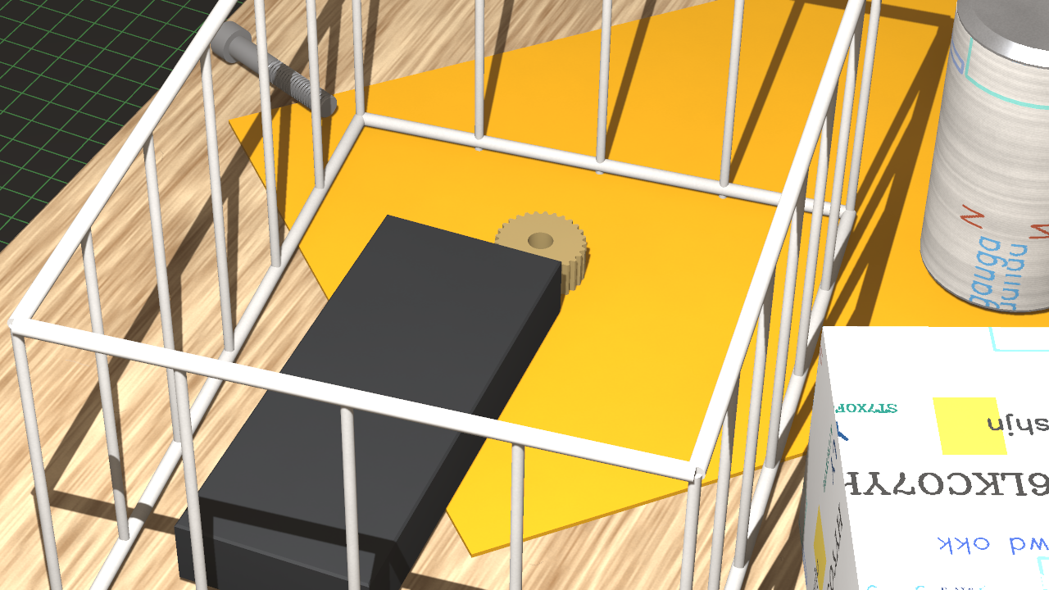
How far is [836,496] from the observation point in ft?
2.642

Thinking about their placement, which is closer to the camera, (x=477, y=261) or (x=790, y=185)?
(x=790, y=185)

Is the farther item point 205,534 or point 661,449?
point 661,449

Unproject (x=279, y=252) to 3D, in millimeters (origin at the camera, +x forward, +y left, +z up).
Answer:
(983, 93, 16)

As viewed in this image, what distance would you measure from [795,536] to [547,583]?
3.50 inches

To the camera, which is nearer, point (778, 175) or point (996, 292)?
point (996, 292)

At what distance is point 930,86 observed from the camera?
1.087 meters

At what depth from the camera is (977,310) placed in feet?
3.225

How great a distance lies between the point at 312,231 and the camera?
3.319ft

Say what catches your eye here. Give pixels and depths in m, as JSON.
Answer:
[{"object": "box", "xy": [388, 342], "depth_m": 0.926}]

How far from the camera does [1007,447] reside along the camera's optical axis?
2.619ft

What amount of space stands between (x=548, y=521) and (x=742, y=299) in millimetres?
138

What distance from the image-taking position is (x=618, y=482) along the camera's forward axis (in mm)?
913

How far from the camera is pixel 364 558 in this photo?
2.784 ft

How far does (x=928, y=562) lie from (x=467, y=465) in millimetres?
205

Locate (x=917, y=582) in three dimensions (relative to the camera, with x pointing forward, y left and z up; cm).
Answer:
(75.7, -11.4, -8.4)

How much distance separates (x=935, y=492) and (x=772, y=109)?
1.055 feet

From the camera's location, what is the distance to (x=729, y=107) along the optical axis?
1.000m
